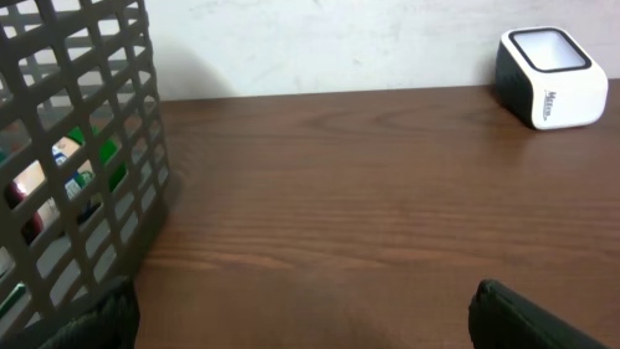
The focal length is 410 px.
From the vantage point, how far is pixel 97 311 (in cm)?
8.2

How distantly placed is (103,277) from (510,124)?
1.513 ft

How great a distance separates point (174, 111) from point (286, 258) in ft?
1.200

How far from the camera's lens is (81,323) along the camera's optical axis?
0.077 m

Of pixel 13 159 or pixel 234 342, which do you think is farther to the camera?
pixel 234 342

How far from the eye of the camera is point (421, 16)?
21.41 inches

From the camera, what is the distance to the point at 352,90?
60.8 cm

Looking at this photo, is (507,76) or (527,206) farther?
(507,76)

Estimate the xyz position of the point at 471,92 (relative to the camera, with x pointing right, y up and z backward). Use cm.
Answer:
(23.1, 11.8, -57.8)

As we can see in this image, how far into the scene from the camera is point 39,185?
0.202 m

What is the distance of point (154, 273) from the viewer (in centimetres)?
33.2

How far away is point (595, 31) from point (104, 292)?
668 mm

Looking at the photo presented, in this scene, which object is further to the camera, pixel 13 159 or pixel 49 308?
pixel 49 308

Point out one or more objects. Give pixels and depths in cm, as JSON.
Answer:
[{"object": "scanner", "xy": [552, 78], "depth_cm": 44.4}, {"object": "basket wall", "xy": [49, 170], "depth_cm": 20.2}]

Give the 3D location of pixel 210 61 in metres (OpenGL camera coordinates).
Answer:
(-0.149, 0.169, -0.593)

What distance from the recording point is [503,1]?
0.529 m

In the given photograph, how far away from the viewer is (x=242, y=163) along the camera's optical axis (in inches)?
18.28

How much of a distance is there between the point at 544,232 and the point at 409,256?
0.117m
